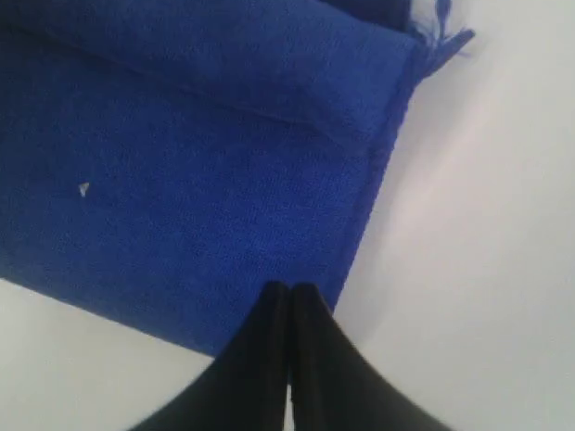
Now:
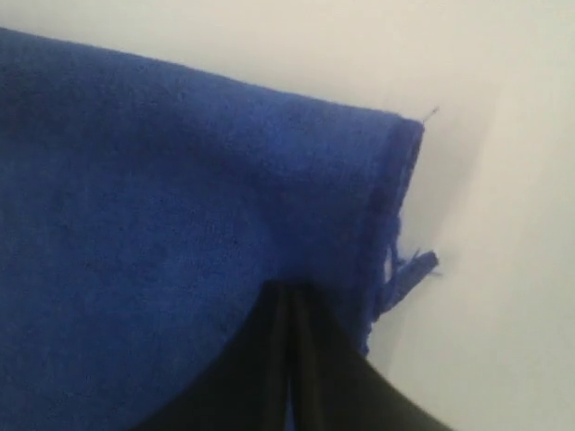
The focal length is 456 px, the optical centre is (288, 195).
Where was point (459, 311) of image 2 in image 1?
[466, 202]
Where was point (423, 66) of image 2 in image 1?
[499, 7]
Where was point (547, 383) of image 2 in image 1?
[512, 265]
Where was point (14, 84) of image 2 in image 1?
out of view
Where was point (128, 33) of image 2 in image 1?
out of view
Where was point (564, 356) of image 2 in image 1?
[530, 250]
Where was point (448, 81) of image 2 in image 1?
[514, 24]
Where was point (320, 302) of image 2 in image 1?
on the gripper
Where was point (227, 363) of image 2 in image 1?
on the gripper
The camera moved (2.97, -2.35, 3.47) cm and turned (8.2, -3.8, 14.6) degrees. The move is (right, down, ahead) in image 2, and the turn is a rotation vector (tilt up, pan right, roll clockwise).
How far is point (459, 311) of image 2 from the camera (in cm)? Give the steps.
In image 1: (466, 202)
Lens distortion: small
With the camera's turn undone = (466, 202) rotated by (-8.2, 3.8, -14.6) degrees = (507, 217)
Shift in y = 217 - 311 = -94 px
Pixels from centre = 217 - 195 = 22 px
Depth = (focal length * move down - pixels from centre * move ahead) / shift = (456 * (-2.35) - 22 * 3.47) / (-94) = (-1071.6 - 76.34) / (-94) = -1147.94 / (-94) = 12.2 cm
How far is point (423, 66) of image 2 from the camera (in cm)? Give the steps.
In image 1: (499, 7)
Lens distortion: small
With the camera's turn undone = (499, 7) rotated by (-8.2, 3.8, -14.6) degrees = (478, 26)
Shift in x = 478 - 423 = 55 px
Pixels from centre = 478 - 288 = 190 px
Depth = (focal length * move right - pixels from centre * move ahead) / shift = (456 * 2.97 - 190 * 3.47) / 55 = (1354.32 - 659.3) / 55 = 695.02 / 55 = 12.6 cm
